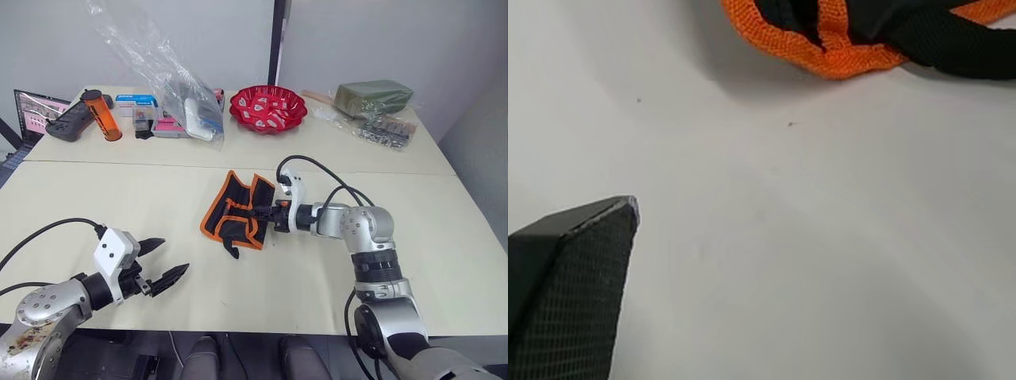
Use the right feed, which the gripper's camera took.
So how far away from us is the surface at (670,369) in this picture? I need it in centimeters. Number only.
13.4
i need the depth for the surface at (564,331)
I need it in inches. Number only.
2.9
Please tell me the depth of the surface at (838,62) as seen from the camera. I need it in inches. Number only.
7.1
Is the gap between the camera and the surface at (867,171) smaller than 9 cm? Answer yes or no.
no
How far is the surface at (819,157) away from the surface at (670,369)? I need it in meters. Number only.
0.068
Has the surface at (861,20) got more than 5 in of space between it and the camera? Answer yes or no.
yes
